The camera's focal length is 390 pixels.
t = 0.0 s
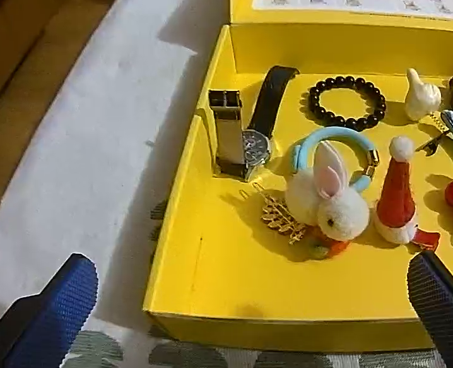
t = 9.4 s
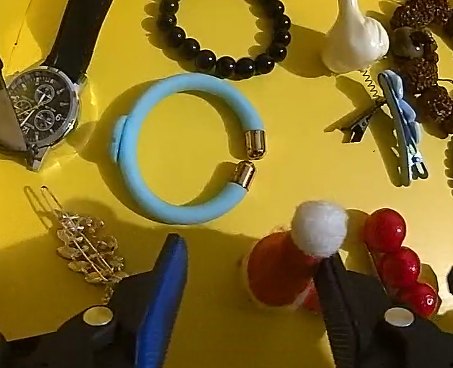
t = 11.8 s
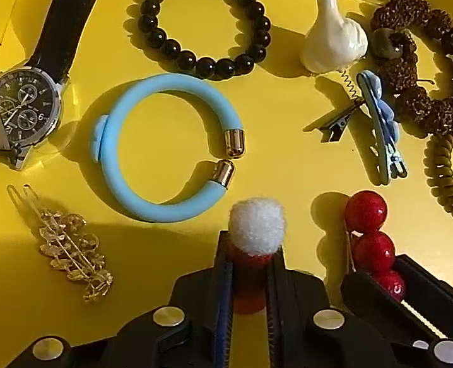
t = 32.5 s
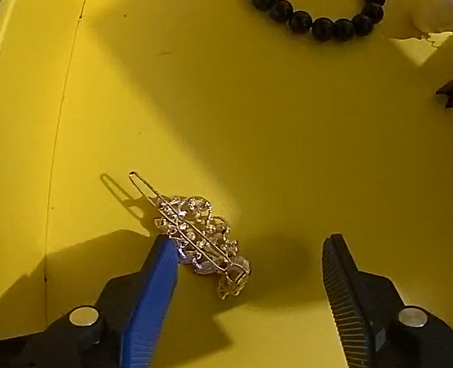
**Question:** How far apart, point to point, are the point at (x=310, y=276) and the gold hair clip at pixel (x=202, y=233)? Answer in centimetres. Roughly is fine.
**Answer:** 4 cm.

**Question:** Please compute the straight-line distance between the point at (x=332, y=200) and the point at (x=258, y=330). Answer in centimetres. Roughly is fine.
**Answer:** 5 cm.

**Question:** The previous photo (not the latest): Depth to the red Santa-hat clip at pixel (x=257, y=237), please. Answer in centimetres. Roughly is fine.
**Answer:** 9 cm.

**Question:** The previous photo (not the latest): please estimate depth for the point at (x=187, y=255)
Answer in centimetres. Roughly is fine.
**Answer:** 16 cm.

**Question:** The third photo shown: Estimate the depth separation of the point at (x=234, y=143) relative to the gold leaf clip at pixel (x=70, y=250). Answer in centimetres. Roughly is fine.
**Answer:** 2 cm.

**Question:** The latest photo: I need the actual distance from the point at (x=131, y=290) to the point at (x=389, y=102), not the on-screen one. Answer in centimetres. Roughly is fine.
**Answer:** 12 cm.

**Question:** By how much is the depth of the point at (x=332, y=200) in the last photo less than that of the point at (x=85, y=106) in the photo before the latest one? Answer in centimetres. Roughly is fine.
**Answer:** 2 cm.

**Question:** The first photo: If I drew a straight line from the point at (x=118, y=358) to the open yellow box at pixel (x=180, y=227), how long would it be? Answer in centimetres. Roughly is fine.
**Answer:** 9 cm.

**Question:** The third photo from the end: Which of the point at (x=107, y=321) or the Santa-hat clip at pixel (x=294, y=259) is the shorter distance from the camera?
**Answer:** The point at (x=107, y=321).

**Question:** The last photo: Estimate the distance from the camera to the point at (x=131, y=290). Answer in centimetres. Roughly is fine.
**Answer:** 9 cm.

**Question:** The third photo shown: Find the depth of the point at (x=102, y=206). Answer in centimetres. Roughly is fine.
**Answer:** 15 cm.

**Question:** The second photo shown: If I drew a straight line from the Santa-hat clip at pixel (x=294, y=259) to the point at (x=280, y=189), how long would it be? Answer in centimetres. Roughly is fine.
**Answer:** 6 cm.

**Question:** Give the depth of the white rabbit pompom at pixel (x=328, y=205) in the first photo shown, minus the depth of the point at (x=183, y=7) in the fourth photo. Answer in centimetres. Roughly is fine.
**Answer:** 6 cm.

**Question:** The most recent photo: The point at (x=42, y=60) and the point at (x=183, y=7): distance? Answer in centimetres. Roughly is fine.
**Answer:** 6 cm.

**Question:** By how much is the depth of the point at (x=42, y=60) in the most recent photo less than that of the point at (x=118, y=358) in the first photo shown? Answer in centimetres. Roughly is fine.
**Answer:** 10 cm.

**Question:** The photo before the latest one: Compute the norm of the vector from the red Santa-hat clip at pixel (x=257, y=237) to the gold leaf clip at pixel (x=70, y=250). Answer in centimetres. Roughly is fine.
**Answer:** 9 cm.

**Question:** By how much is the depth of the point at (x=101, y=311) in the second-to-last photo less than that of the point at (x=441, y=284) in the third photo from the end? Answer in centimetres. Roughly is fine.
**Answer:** 3 cm.

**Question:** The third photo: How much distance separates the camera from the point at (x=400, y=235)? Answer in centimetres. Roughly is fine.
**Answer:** 18 cm.

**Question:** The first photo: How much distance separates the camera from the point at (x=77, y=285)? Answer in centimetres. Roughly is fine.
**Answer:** 10 cm.

